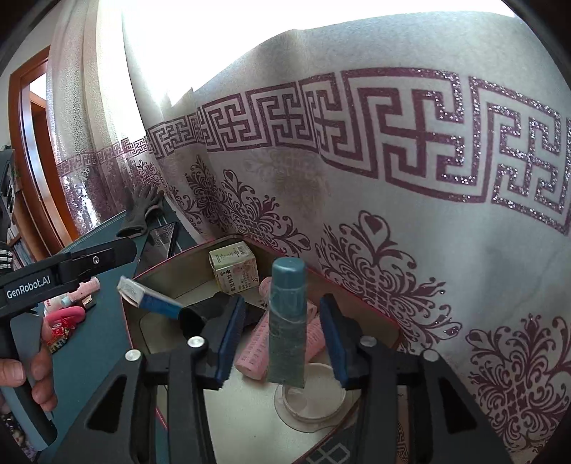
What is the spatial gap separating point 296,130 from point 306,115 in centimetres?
1.7

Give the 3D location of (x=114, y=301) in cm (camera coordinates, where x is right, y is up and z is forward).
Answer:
(-27.7, -9.4, 27.6)

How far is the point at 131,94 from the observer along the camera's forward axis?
452 mm

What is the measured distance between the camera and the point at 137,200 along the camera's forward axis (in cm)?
48.1

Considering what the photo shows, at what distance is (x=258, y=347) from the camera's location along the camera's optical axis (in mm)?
174

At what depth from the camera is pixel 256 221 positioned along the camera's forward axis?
232mm

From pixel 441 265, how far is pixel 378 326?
0.095 metres

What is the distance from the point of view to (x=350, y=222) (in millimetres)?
124

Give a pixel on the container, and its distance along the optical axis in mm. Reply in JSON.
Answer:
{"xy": [357, 307], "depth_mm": 176}

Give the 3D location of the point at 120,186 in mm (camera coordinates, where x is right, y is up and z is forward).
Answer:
(-543, 193, 572)

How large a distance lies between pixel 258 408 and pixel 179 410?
0.143m

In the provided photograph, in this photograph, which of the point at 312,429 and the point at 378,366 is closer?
the point at 378,366

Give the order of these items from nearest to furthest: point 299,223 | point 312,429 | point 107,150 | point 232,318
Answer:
point 232,318, point 312,429, point 299,223, point 107,150

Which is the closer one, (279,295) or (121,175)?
(279,295)

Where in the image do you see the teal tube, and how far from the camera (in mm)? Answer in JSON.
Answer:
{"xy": [287, 321], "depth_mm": 101}

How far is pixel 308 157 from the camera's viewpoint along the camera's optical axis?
14.0cm

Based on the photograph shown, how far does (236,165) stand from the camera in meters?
0.187

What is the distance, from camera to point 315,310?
8.39 inches

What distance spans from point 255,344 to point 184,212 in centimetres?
24.3

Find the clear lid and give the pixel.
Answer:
(310, 403)
